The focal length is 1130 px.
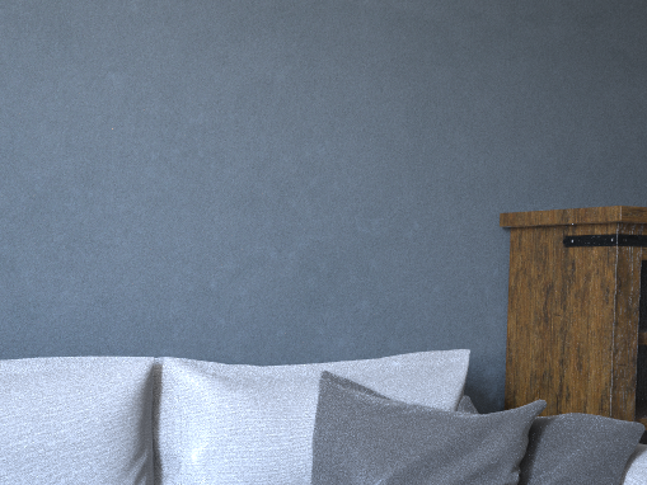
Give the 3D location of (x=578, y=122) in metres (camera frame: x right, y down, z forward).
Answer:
(0.76, -0.35, 3.52)

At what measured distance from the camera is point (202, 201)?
284cm

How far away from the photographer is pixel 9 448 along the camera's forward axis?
216 cm

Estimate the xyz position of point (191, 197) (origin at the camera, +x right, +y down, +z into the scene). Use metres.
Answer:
(-0.33, -0.11, 2.82)

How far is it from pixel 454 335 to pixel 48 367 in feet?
4.37

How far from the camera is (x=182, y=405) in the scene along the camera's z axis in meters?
2.47

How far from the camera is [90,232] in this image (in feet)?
8.79

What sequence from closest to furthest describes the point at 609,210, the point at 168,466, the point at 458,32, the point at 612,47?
1. the point at 168,466
2. the point at 609,210
3. the point at 458,32
4. the point at 612,47

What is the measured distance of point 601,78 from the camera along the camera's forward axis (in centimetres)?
356

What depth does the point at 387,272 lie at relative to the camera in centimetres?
314

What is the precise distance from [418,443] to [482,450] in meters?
0.14

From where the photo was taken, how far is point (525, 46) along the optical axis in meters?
3.41

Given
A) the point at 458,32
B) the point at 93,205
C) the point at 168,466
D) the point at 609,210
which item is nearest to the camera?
the point at 168,466

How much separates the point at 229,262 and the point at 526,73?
112 centimetres

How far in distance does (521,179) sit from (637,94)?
531 millimetres

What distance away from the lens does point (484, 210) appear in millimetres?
3321

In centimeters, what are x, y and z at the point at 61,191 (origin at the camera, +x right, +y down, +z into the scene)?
(-62, -12, 264)

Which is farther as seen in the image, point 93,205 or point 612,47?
point 612,47

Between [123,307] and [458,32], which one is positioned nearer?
[123,307]

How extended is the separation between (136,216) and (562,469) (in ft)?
3.78

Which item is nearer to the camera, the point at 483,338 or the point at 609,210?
the point at 609,210

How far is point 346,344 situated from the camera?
3.06 meters

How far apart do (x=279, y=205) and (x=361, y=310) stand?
38cm
